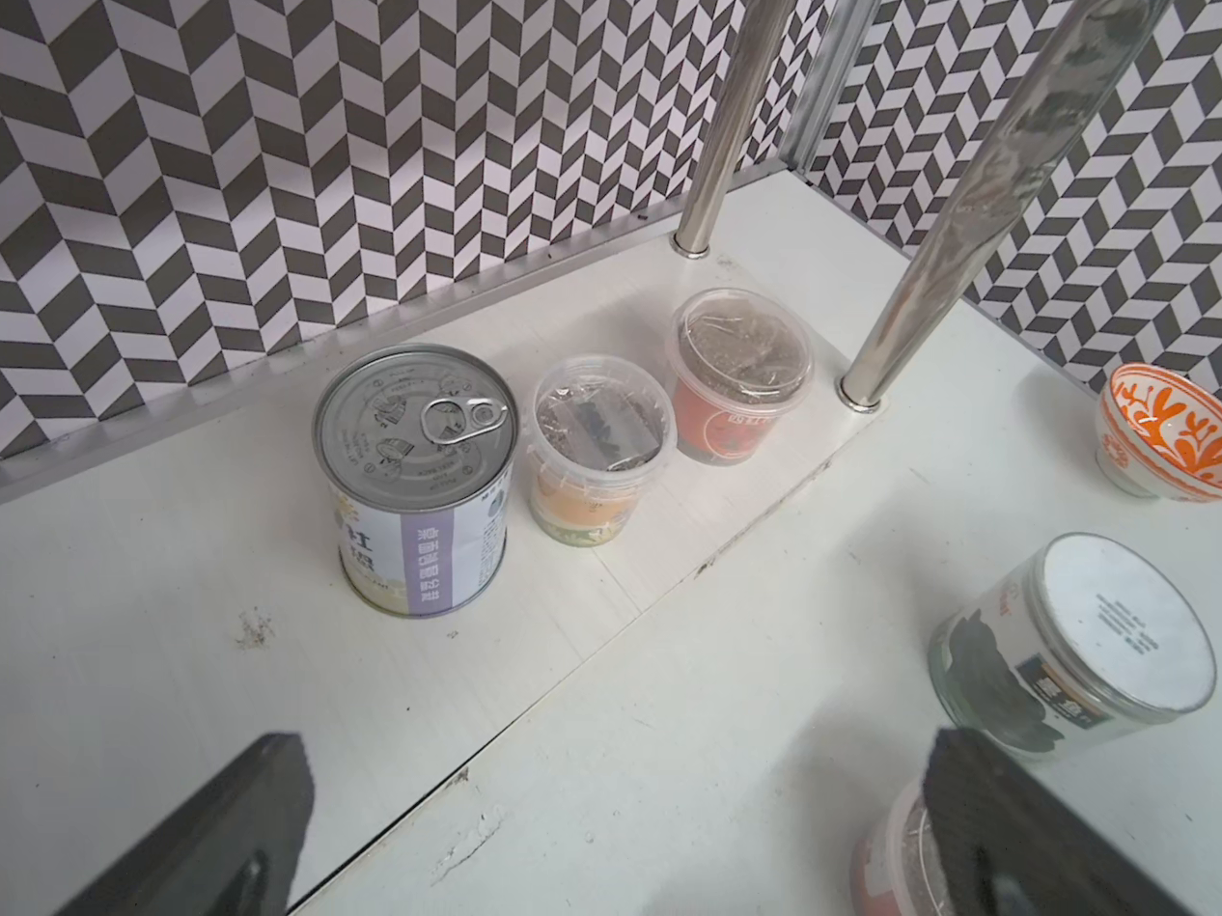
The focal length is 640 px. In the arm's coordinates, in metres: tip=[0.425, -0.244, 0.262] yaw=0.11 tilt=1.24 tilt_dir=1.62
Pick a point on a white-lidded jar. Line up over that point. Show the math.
White-lidded jar: pixel (1075, 656)
Where the gripper would land: (502, 914)
Gap right in the image ≈ 0.253 m
Gap up in the image ≈ 0.090 m
Image right, in the arm's axes = (cos(yaw), sin(yaw)) = (cos(0.11), sin(0.11)) = (0.994, 0.110)
Image up, in the arm's axes = (-sin(yaw), cos(yaw)) = (-0.110, 0.994)
Move = gap right * image right + gap up * image up = 0.253 * (0.994, 0.110) + 0.090 * (-0.110, 0.994) = (0.242, 0.117) m
Goal = tip + move = (0.425, -0.244) + (0.242, 0.117) = (0.667, -0.127) m
Length of the move = sqrt(0.242^2 + 0.117^2) = 0.269 m
Lined up to begin with (within 0.02 m)? 0.269 >= 0.02, so no
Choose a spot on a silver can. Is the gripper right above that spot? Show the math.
Silver can: pixel (419, 415)
Where the gripper would land: (502, 914)
Gap right in the image ≈ -0.048 m
Gap up in the image ≈ 0.130 m
Image right, in the arm's axes = (cos(yaw), sin(yaw)) = (cos(0.11), sin(0.11)) = (0.994, 0.110)
Image up, in the arm's axes = (-sin(yaw), cos(yaw)) = (-0.110, 0.994)
Move = gap right * image right + gap up * image up = -0.048 * (0.994, 0.110) + 0.130 * (-0.110, 0.994) = (-0.062, 0.124) m
Goal = tip + move = (0.425, -0.244) + (-0.062, 0.124) = (0.363, -0.120) m
Length of the move = sqrt((-0.062)^2 + 0.124^2) = 0.139 m
Lined up (within 0.02 m)? 0.139 >= 0.02, so no
